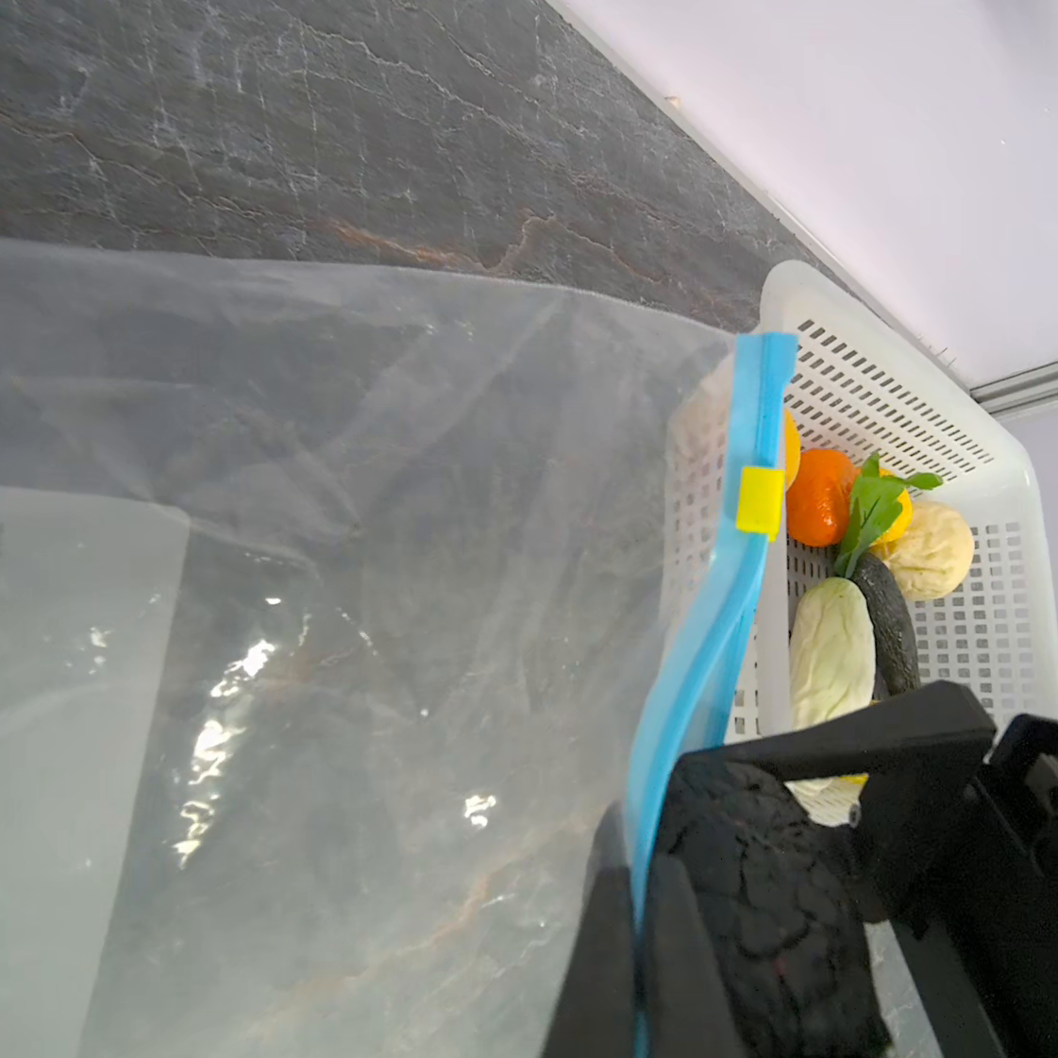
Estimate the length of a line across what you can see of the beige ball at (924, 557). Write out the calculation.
Actual span: about 6.6 cm
Edges: (898, 586), (962, 516)
Span in the image = sqrt((962 - 898)^2 + (586 - 516)^2) = 95 px
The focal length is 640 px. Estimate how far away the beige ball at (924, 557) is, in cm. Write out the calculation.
Depth = focal length * actual span / span in the image = 640 * 6.6 / 95 = 44.5 cm
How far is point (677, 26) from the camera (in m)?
0.41
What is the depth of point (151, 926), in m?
0.19
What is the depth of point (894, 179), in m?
0.51
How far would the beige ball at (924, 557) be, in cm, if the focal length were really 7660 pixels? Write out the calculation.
Depth = focal length * actual span / span in the image = 7660 * 6.6 / 95 = 532.2 cm
